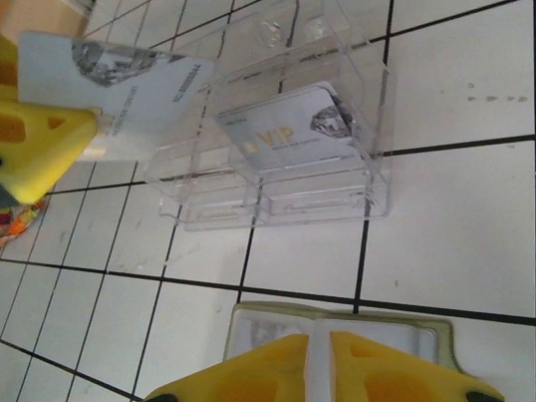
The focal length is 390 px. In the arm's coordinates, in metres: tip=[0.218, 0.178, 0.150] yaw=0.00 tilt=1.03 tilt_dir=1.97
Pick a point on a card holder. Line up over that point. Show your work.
Card holder: at (265, 329)
Where the gripper would land: (467, 373)
Offset right in the image ≈ -0.121 m
Offset up in the image ≈ 0.032 m
Image right, in the arm's axes = (cos(yaw), sin(yaw)) = (cos(0.00), sin(0.00)) = (1.000, 0.000)
Image up, in the arm's axes = (-sin(yaw), cos(yaw)) = (0.000, 1.000)
Move = offset right * image right + offset up * image up = -0.121 * (1.000, 0.000) + 0.032 * (0.000, 1.000) = (-0.121, 0.032) m
Goal = tip + move = (0.218, 0.178) + (-0.121, 0.032) = (0.097, 0.210) m
Distance to move = sqrt((-0.121)^2 + 0.032^2) = 0.125 m
Lined up to begin with (within 0.02 m)? 0.125 >= 0.02, so no
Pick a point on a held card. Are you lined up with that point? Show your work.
Held card: at (121, 90)
Where the gripper would land: (467, 373)
Offset right in the image ≈ -0.061 m
Offset up in the image ≈ 0.090 m
Image right, in the arm's axes = (cos(yaw), sin(yaw)) = (cos(0.00), sin(0.00)) = (1.000, 0.000)
Image up, in the arm's axes = (-sin(yaw), cos(yaw)) = (0.000, 1.000)
Move = offset right * image right + offset up * image up = -0.061 * (1.000, 0.000) + 0.090 * (0.000, 1.000) = (-0.061, 0.090) m
Goal = tip + move = (0.218, 0.178) + (-0.061, 0.090) = (0.157, 0.268) m
Distance to move = sqrt((-0.061)^2 + 0.090^2) = 0.109 m
Lined up (within 0.02 m)? 0.109 >= 0.02, so no
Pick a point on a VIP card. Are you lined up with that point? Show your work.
VIP card: at (290, 130)
Where the gripper would land: (467, 373)
Offset right in the image ≈ -0.067 m
Offset up in the image ≈ 0.141 m
Image right, in the arm's axes = (cos(yaw), sin(yaw)) = (cos(0.00), sin(0.00)) = (1.000, 0.000)
Image up, in the arm's axes = (-sin(yaw), cos(yaw)) = (0.000, 1.000)
Move = offset right * image right + offset up * image up = -0.067 * (1.000, 0.000) + 0.141 * (0.000, 1.000) = (-0.067, 0.141) m
Goal = tip + move = (0.218, 0.178) + (-0.067, 0.141) = (0.151, 0.319) m
Distance to move = sqrt((-0.067)^2 + 0.141^2) = 0.156 m
Lined up (within 0.02 m)? 0.156 >= 0.02, so no
